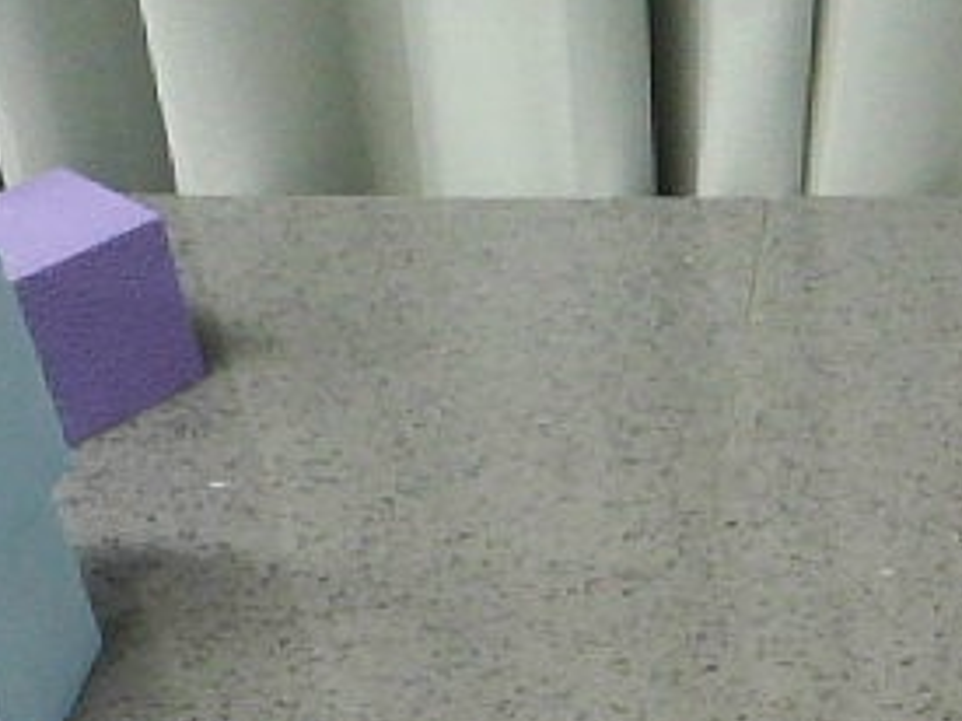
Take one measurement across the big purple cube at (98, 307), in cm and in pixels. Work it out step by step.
Physical size ≈ 8.1 cm
Opposite edges: (11, 189), (165, 397)
Size in the image = √((165 − 11)² + (397 − 189)²) = 259 px
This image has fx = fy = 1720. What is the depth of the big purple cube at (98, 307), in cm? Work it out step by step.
Distance = focal length × physical size / size in the image = 1720 × 8.1 / 259 = 53.8 cm
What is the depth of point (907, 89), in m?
0.63
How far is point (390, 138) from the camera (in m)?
0.71
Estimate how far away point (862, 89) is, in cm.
63.0
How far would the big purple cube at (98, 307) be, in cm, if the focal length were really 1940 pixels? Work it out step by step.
Distance = focal length × physical size / size in the image = 1940 × 8.1 / 259 = 60.7 cm
